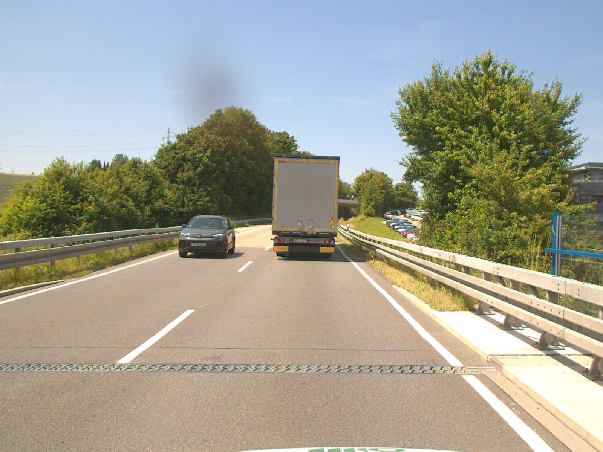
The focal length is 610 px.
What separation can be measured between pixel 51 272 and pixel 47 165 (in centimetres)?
3772

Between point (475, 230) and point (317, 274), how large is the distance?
768 centimetres

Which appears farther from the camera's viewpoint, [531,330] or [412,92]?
[412,92]

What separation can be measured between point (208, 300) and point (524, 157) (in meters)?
15.9

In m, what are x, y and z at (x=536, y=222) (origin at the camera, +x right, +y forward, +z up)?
(8.28, 21.19, 0.13)

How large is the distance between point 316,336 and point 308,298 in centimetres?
405

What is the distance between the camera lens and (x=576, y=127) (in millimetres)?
27463

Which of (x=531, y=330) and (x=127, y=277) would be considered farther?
(x=127, y=277)

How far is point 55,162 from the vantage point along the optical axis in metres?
49.9

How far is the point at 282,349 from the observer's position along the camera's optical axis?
7115 mm

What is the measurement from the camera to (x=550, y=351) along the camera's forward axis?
22.3 feet

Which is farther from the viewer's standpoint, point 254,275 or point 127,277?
point 254,275

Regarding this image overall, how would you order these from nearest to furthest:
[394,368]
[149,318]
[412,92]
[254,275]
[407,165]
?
1. [394,368]
2. [149,318]
3. [254,275]
4. [412,92]
5. [407,165]

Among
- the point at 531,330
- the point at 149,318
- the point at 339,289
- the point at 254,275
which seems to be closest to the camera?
the point at 531,330

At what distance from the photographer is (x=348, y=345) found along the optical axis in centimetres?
748

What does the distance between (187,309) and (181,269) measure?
26.5 ft

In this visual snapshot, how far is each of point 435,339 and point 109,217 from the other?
45.9m

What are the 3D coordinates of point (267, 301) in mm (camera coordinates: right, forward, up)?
(-631, 11471, -1349)

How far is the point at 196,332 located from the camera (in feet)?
27.7

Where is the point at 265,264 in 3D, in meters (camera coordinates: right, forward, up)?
(-1.20, 20.26, -1.24)

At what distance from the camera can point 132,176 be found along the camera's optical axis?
6402 cm

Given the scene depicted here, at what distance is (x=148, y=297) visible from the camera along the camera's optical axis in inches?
473

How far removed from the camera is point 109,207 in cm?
5022
